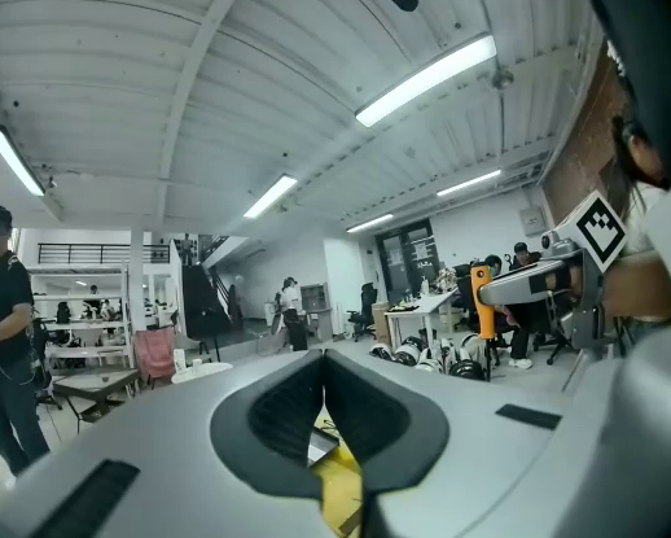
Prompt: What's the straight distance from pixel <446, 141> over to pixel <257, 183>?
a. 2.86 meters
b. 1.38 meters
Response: a

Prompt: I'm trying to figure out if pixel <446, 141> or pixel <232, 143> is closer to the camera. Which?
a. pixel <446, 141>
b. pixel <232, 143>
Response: b

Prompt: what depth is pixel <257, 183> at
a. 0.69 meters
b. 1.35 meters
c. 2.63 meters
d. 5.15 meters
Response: c

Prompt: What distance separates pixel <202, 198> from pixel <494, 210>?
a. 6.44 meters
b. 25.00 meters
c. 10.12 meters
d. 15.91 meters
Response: a

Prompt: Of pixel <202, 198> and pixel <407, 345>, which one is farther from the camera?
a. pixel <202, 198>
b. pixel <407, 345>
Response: a

